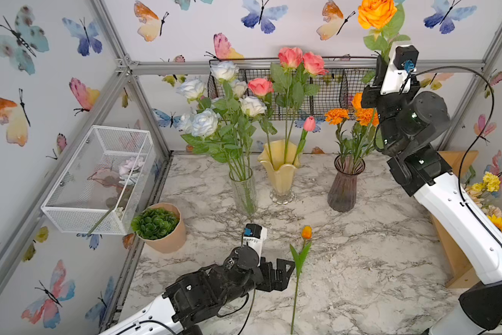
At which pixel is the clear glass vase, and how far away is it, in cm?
(244, 194), 97.8 cm
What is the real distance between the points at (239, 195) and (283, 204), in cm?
18.7
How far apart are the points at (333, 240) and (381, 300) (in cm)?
23.0
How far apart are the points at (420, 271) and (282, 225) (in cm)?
47.3
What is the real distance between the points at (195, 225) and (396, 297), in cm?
69.7
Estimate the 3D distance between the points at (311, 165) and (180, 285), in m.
0.779
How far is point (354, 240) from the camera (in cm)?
97.6
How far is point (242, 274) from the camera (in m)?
0.535
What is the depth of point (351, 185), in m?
0.960
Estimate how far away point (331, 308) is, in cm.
83.9
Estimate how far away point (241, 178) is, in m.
0.953
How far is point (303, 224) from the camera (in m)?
1.020
